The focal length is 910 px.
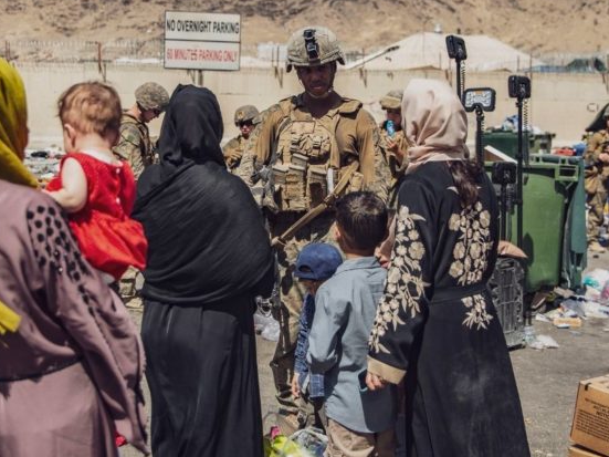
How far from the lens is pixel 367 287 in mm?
3716

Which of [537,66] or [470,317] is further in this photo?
[537,66]

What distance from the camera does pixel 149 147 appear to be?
837cm

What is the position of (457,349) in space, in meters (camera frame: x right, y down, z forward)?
(0.55, 0.43, 3.34)

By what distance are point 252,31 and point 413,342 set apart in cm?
5485

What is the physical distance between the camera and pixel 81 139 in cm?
279

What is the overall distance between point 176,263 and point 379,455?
1112 millimetres

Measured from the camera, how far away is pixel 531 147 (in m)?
14.9

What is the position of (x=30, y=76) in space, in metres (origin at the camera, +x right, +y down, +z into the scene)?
(-6.80, -3.76, 22.32)

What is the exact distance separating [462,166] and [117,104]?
1.34 m

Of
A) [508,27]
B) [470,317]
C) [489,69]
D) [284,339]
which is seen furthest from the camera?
[508,27]

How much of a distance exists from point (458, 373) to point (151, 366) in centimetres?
126

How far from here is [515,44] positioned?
6017 centimetres

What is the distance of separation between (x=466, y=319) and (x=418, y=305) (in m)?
0.22

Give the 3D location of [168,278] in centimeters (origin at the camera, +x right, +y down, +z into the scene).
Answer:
(-54, 20, 359)

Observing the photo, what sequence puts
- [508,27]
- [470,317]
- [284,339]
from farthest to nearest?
1. [508,27]
2. [284,339]
3. [470,317]

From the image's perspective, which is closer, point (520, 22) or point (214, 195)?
point (214, 195)

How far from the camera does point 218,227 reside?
352 cm

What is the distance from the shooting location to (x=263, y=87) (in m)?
23.4

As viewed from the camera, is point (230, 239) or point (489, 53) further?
point (489, 53)

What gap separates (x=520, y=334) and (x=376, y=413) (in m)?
4.13

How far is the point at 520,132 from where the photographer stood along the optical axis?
7.61m

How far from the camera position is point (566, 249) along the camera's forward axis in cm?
881
